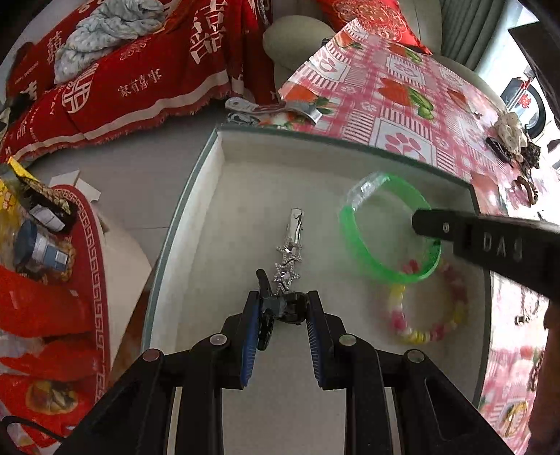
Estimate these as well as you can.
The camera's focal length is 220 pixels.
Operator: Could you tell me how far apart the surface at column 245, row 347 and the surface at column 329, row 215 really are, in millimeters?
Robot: about 104 millimeters
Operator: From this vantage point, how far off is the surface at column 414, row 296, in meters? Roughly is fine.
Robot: about 0.13 meters
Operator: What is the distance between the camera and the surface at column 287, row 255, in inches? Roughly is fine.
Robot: about 5 inches
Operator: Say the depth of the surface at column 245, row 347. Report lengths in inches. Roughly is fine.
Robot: about 3 inches
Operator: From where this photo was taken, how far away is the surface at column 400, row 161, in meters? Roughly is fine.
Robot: about 0.14 meters
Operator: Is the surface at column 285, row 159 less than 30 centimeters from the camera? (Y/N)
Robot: Y
